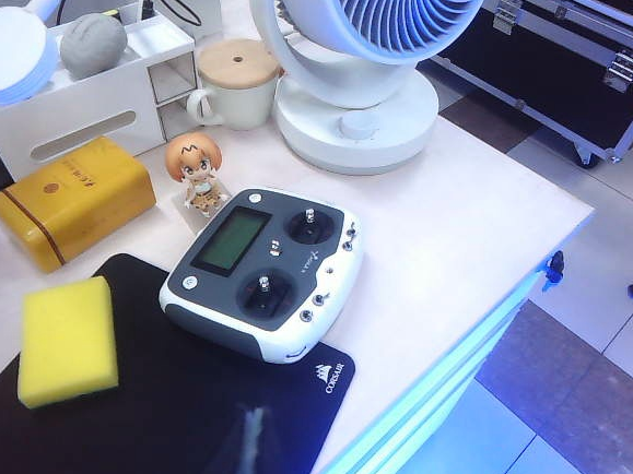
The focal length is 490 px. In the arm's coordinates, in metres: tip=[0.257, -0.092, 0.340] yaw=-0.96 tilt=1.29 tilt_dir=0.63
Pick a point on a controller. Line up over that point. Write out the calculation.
Controller: at (266, 272)
Where the gripper would land: below the image
Gap right in the image ≈ -0.033 m
Gap up in the image ≈ 0.237 m
Image right, in the arm's axes = (cos(yaw), sin(yaw)) = (cos(-0.96), sin(-0.96)) = (0.574, -0.819)
Image up, in the arm's axes = (-sin(yaw), cos(yaw)) = (0.819, 0.574)
Move = gap right × image right + gap up × image up = -0.033 × (0.574, -0.819) + 0.237 × (0.819, 0.574) = (0.175, 0.163) m
Goal = tip + move = (0.257, -0.092) + (0.175, 0.163) = (0.432, 0.071) m
Distance to move = √(0.175² + 0.163²) = 0.239 m
Already lined up (within 0.02 m)? 0.239 ≥ 0.02, so no
